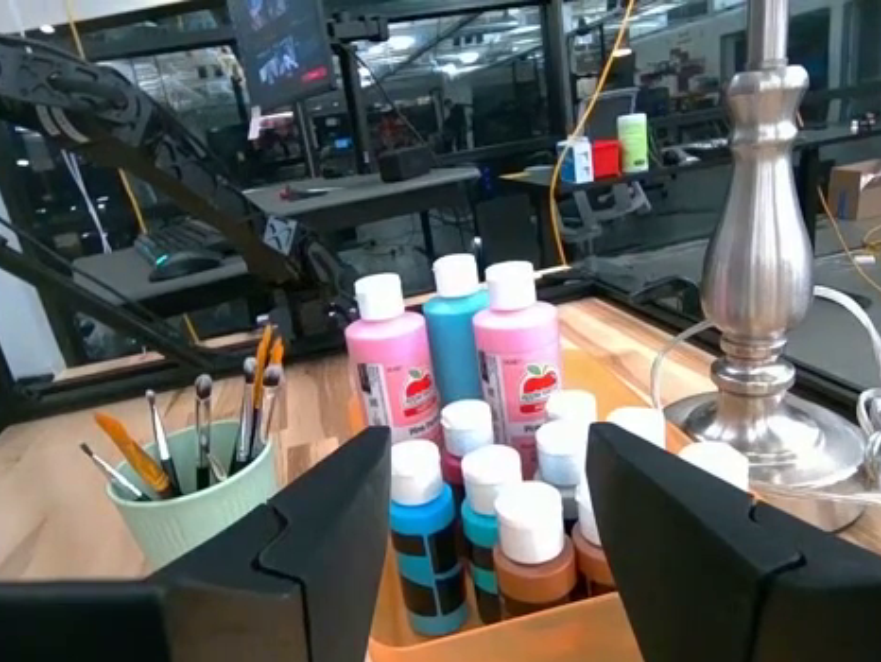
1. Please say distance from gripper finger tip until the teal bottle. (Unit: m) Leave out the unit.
0.282
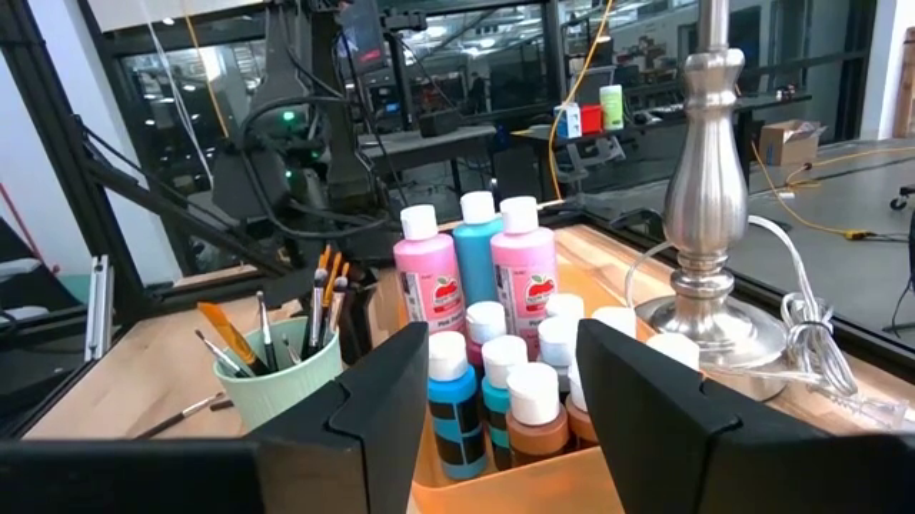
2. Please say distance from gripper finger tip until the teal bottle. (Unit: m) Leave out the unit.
0.281
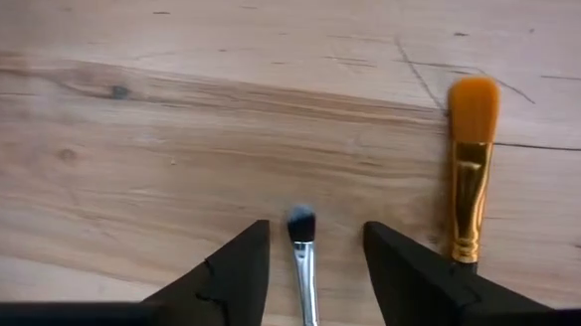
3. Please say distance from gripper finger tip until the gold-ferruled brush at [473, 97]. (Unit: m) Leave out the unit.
0.062
